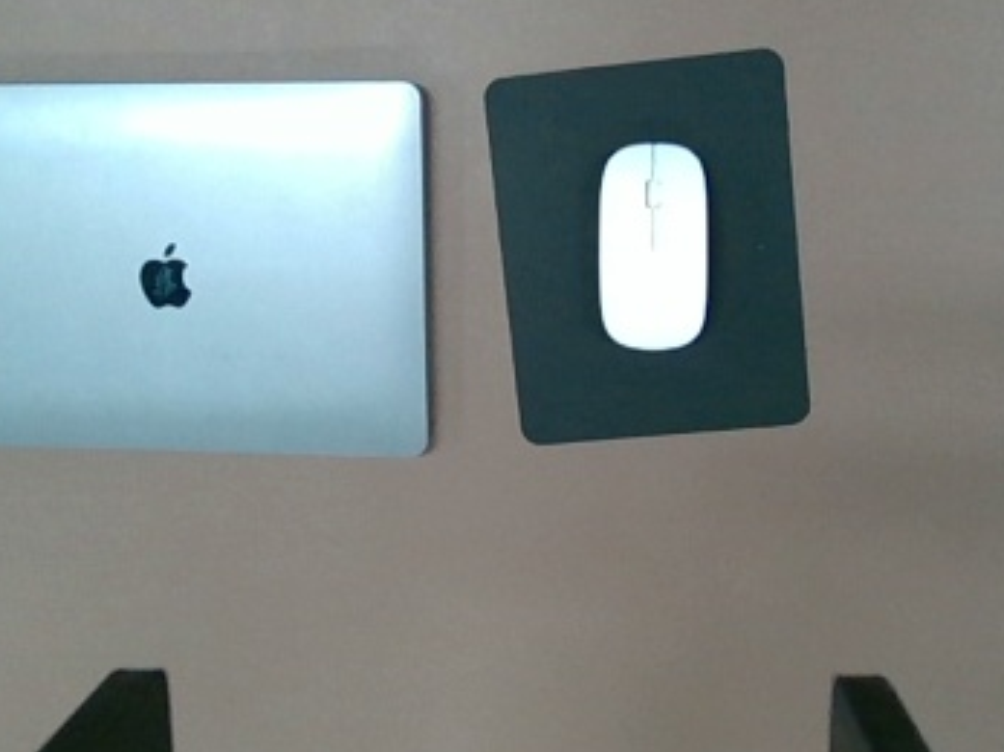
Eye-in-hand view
In the wrist camera image, does the white mouse at (x=655, y=189) need to be moved right or left to be at the apple logo at (x=166, y=290)? left
I'm curious, is the white mouse at (x=655, y=189) wider than 120 mm? Yes or no? no
